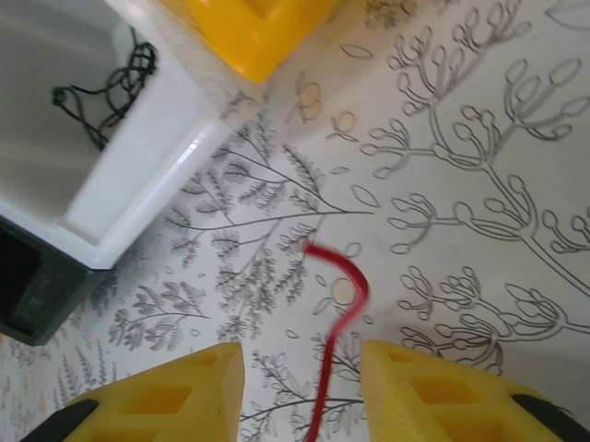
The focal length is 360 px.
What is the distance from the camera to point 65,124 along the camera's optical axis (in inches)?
7.22

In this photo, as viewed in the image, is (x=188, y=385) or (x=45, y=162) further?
(x=45, y=162)

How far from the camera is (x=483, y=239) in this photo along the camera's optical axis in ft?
0.291

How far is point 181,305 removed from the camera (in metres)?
0.176

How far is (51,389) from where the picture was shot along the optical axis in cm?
30.1

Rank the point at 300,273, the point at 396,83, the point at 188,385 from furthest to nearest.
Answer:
the point at 300,273 → the point at 396,83 → the point at 188,385

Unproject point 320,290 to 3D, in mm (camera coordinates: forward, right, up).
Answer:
(121, 8, -23)

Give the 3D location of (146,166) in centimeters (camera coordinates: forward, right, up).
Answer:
(12.7, -5.4, 1.9)

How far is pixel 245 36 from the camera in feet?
0.298

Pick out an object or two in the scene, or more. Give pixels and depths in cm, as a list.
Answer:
- white bin (137, 198): 13.6 cm

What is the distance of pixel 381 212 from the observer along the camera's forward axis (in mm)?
107

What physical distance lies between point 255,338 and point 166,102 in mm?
91

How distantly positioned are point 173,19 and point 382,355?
0.096 meters

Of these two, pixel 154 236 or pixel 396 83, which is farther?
pixel 154 236

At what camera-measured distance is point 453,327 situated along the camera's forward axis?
92 mm

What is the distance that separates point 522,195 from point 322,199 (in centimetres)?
5.9

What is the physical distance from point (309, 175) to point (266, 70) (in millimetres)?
40

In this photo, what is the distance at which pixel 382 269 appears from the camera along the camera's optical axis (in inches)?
4.19
